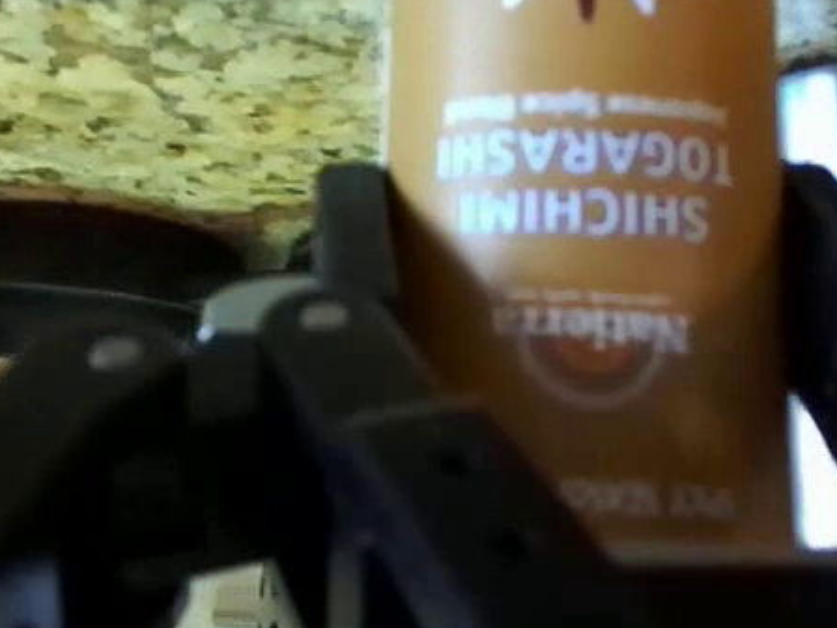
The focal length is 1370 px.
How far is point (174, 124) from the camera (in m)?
0.396
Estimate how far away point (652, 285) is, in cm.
14.3
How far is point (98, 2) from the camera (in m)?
0.319
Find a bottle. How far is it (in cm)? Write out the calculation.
Location: (583, 19)
Opposite edges: (385, 91), (777, 75)
Apparent size = √((777 - 385)² + (91 - 75)²) = 392 px
Actual size ≈ 4.5 cm
Distance from the camera = focal length × actual size / apparent size = 1370 × 4.5 / 392 = 15.7 cm
